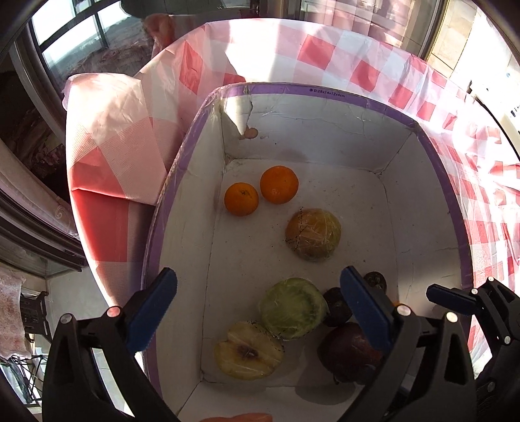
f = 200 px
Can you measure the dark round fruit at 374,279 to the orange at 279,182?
That's roughly 15.7 cm.
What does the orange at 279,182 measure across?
4.4 cm or so.
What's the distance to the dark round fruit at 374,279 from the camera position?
The camera is 19.2 cm from the dark round fruit at 374,279.
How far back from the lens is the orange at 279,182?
It's about 22.1 cm away.
